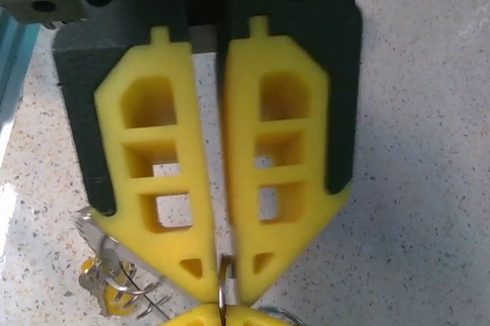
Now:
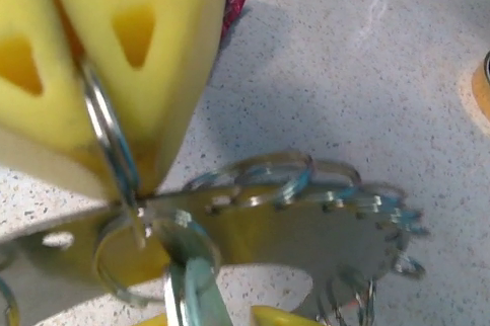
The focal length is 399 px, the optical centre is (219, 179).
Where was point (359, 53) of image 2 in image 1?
[430, 91]
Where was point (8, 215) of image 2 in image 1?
hidden
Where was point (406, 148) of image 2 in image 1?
[435, 200]
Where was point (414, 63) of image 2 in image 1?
[479, 117]
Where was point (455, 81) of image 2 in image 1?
out of view
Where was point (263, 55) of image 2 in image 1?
hidden
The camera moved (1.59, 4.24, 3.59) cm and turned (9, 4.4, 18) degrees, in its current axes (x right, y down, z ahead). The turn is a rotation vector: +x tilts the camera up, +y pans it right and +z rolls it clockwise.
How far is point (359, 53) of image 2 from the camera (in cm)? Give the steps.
Same point in image 1: (430, 91)
Lens distortion: small
With the camera's turn undone = (430, 91) rotated by (-9, -4.4, -18) degrees = (361, 104)
Shift in y = 104 - 53 = 51 px
Pixels from centre = 104 - 179 = -75 px
Depth = (focal length × move down - pixels from centre × move ahead) / shift = (399 × 4.24 - (-75) × 3.59) / 51 = (1691.76 - (-269.25)) / 51 = 1961.01 / 51 = 38.5 cm
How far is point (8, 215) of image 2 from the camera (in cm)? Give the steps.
Same point in image 1: hidden, so can't triangulate
Estimated depth ≈ 25.4 cm
